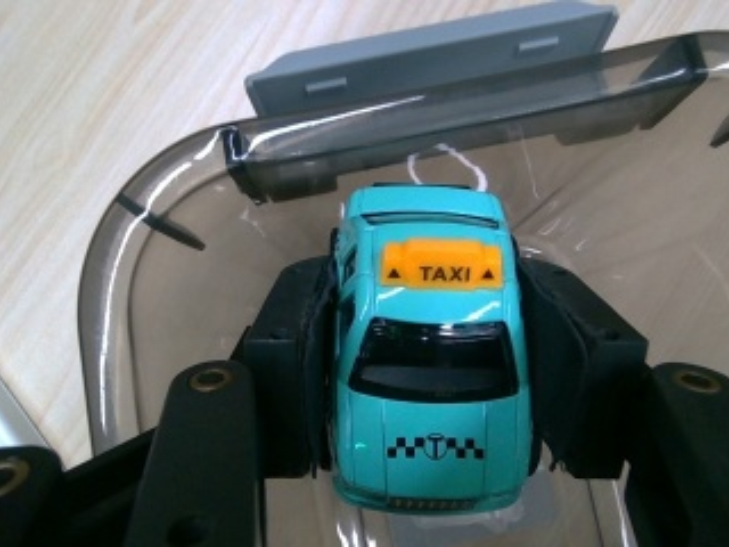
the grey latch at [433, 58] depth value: 0.113m.
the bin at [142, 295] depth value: 0.100m.
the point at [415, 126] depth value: 0.103m.
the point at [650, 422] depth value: 0.068m.
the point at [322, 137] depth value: 0.102m.
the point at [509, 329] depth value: 0.089m.
